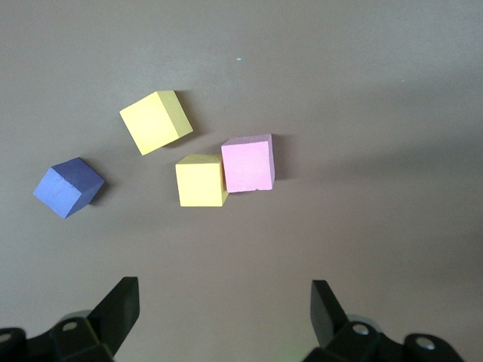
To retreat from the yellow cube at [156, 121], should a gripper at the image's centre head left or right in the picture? Right.
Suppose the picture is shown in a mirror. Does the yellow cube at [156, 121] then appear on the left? No.
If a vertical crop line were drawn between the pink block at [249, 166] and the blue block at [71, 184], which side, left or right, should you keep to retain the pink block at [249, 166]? Right.
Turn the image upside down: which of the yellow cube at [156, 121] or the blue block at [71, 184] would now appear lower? The yellow cube.
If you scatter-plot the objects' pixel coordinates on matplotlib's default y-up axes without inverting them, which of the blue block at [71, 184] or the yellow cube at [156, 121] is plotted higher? The blue block.
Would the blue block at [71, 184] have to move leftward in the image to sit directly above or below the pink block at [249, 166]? No.
